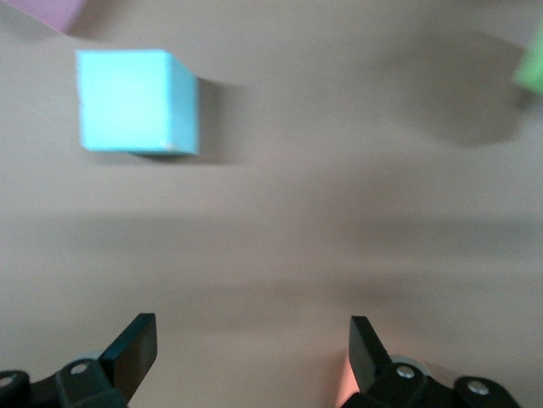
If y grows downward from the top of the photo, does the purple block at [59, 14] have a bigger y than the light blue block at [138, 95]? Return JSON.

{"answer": "no"}

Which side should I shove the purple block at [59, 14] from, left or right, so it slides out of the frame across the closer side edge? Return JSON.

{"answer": "right"}

